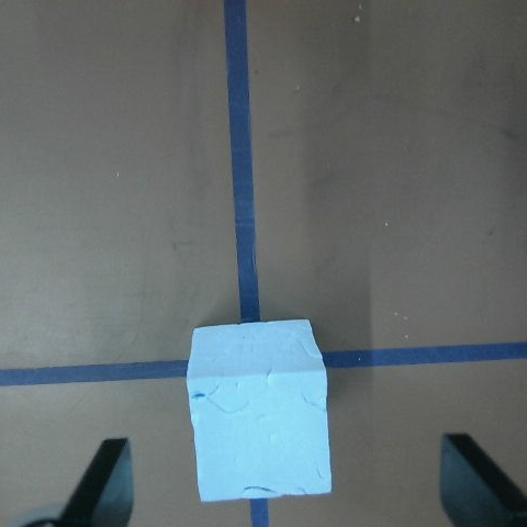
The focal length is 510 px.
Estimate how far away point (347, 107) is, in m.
0.24
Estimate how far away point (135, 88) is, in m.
0.24
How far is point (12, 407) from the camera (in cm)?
28.1
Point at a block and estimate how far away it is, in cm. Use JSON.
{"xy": [256, 376], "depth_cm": 21.4}
